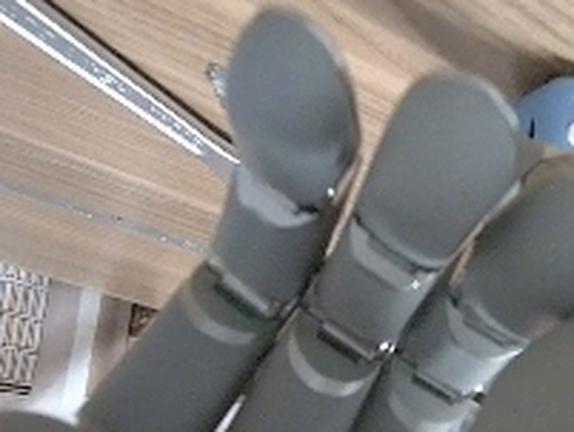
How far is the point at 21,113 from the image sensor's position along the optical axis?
0.34m

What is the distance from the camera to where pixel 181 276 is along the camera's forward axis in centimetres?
54.2

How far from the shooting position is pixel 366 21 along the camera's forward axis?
20.1cm

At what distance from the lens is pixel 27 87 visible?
1.019 feet

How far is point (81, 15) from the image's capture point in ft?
0.82

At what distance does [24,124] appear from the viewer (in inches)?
13.75

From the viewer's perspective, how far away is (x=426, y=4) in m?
0.19

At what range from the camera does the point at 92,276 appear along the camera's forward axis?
62.5cm

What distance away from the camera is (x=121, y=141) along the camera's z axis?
334 mm
